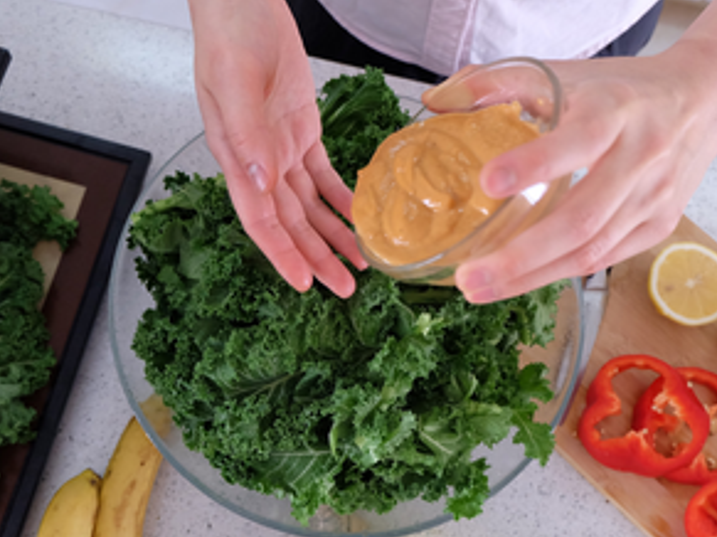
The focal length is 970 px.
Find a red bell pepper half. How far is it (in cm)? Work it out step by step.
Pixel: (641, 437)
Endpoints: (587, 407), (708, 434)
Apparent span = sqrt((708 - 587)**2 + (434 - 407)**2) = 124 px
Actual span ~ 8.3 cm
Distance = focal length * actual span / apparent span = 970 * 8.3 / 124 = 64.9 cm
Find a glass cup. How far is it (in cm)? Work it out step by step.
Pixel: (513, 208)
Endpoints: (439, 284), (545, 67)
Apparent span = sqrt((545 - 439)**2 + (284 - 67)**2) = 242 px
Actual span ~ 10.1 cm
Distance = focal length * actual span / apparent span = 970 * 10.1 / 242 = 40.5 cm
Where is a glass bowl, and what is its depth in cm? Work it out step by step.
Pixel: (277, 508)
Endpoints: (114, 341), (523, 464)
Apparent span = sqrt((523 - 114)**2 + (464 - 341)**2) = 427 px
Actual span ~ 26.0 cm
Distance = focal length * actual span / apparent span = 970 * 26.0 / 427 = 59.1 cm
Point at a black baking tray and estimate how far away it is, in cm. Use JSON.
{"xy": [67, 328], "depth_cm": 66.1}
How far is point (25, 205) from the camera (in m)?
0.64
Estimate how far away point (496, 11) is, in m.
0.61
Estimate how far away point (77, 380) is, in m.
0.68
